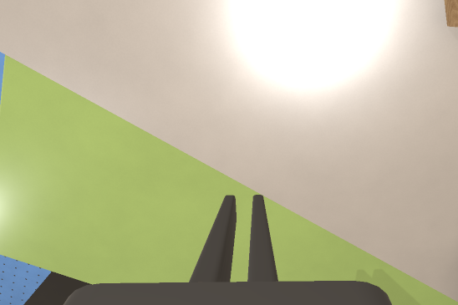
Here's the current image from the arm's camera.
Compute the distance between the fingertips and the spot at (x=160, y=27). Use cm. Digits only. 11.5
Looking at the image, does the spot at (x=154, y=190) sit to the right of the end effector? no
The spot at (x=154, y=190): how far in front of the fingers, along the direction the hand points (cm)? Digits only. 6.8
